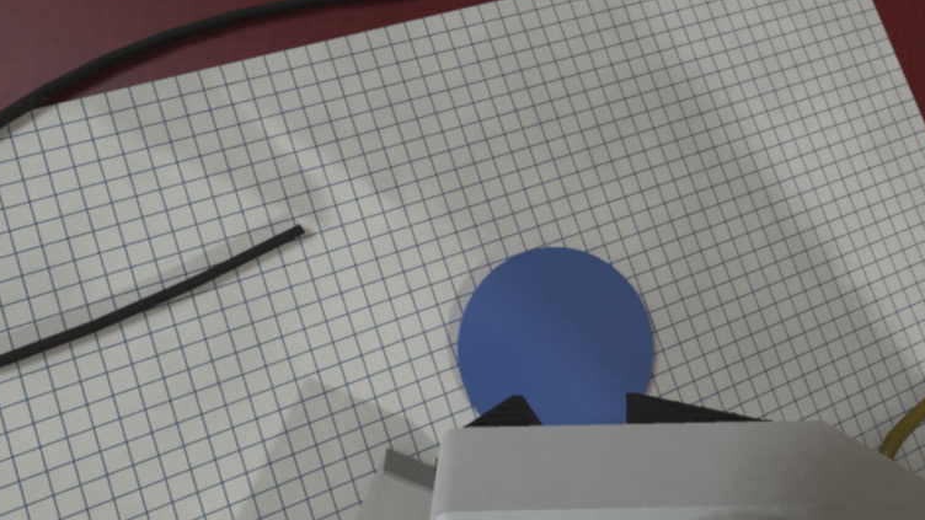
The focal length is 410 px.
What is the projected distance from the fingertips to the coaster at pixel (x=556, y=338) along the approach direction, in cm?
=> 6.1
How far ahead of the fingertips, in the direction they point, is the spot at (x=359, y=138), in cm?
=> 7.0
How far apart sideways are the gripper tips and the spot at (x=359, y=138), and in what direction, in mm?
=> 94 left
